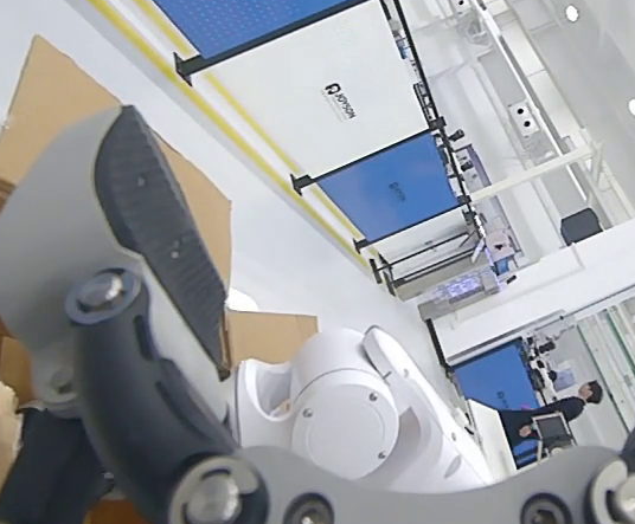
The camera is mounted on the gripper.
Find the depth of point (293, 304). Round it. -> 323 centimeters
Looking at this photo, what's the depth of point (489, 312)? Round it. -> 667 centimeters
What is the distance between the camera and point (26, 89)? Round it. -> 42 centimeters
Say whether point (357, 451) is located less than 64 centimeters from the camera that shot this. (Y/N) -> Y
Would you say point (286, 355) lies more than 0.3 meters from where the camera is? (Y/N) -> Y
